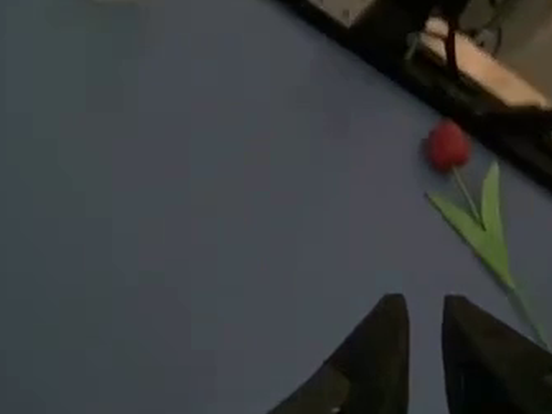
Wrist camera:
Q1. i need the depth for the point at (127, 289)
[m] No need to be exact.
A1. 0.31 m

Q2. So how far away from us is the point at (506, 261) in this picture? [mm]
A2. 439 mm

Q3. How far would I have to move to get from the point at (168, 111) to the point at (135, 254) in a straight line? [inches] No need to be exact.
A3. 5 in

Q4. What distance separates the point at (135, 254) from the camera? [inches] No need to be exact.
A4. 13 in

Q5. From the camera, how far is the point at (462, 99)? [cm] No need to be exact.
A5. 53 cm

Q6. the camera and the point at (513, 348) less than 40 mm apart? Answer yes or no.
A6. no

